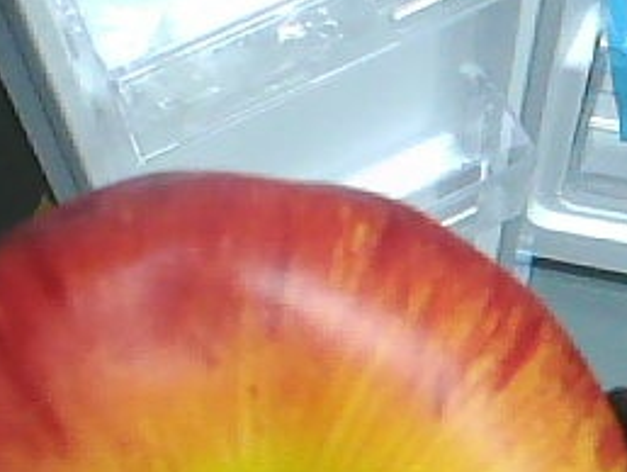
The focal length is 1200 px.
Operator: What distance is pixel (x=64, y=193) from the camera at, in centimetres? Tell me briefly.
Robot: Judging by eye, pixel (x=64, y=193) is 72.3 centimetres from the camera.
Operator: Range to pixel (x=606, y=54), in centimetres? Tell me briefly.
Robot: Judging by eye, pixel (x=606, y=54) is 103.7 centimetres from the camera.
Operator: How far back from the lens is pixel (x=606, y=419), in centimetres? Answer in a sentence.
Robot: From where the picture was taken, pixel (x=606, y=419) is about 10.0 centimetres away.
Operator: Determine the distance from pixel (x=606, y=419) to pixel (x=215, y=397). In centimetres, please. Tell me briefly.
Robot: Pixel (x=606, y=419) and pixel (x=215, y=397) sit about 3.3 centimetres from each other.
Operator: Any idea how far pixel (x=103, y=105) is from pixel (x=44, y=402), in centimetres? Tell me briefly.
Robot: The Euclidean distance from pixel (x=103, y=105) to pixel (x=44, y=402) measures 56.5 centimetres.
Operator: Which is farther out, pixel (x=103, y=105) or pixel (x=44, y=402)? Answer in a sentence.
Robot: Comparing pixel (x=44, y=402) and pixel (x=103, y=105), the more distant object is pixel (x=103, y=105).
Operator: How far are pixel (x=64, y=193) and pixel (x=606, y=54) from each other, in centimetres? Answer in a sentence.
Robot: Taking depth into account, pixel (x=64, y=193) and pixel (x=606, y=54) are 52.6 centimetres apart.
